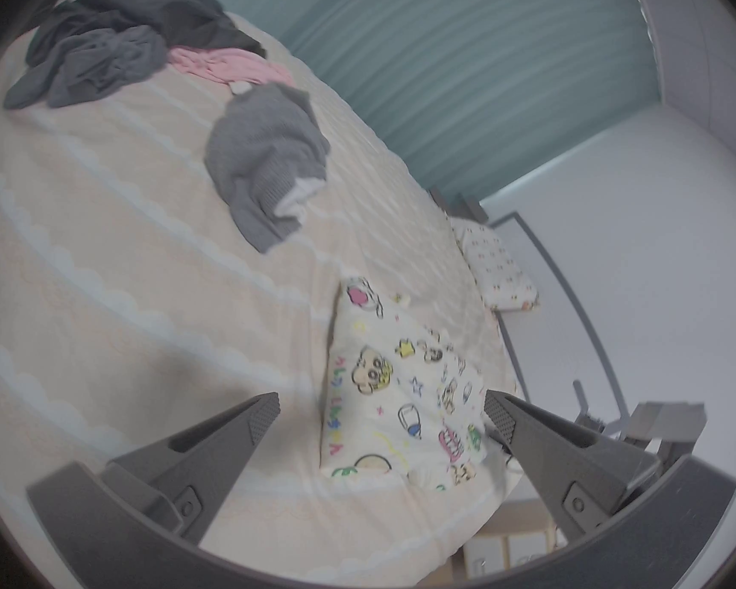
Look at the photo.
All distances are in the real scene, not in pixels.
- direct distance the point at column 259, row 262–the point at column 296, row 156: 114 mm
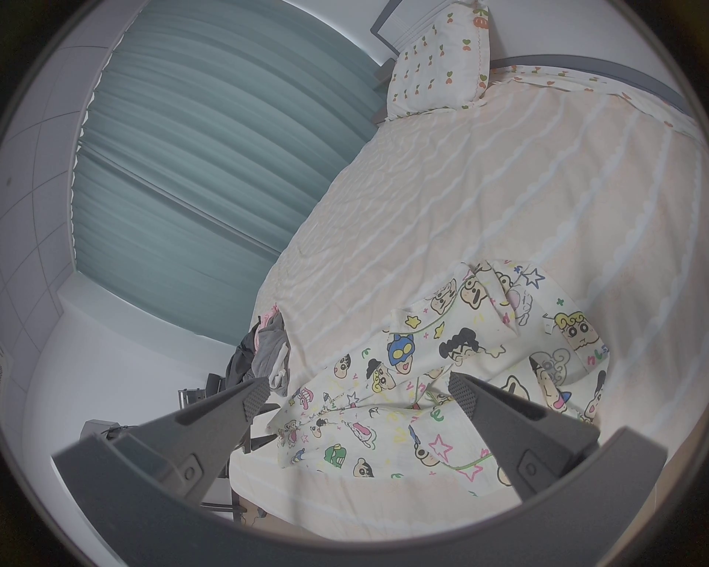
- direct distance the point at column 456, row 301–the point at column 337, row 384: 257 mm
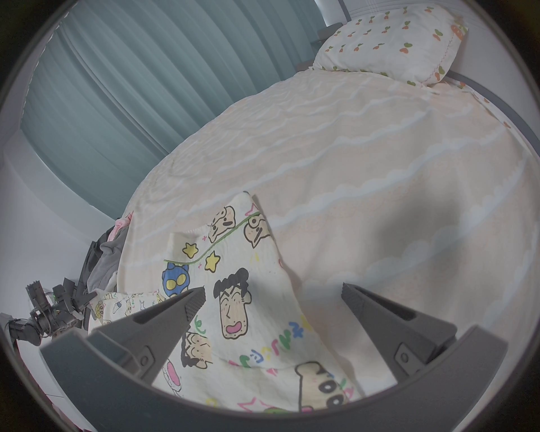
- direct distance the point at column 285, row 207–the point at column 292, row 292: 82 mm
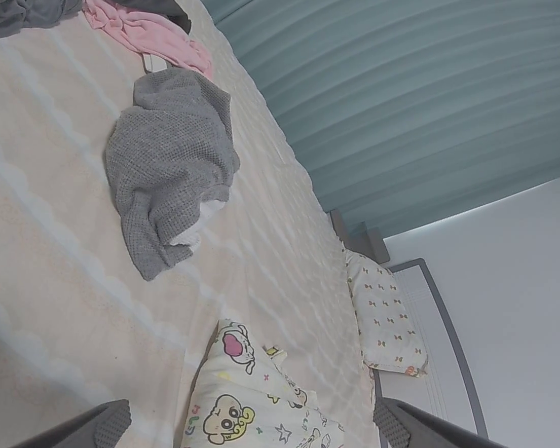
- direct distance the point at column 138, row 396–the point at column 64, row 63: 329 mm
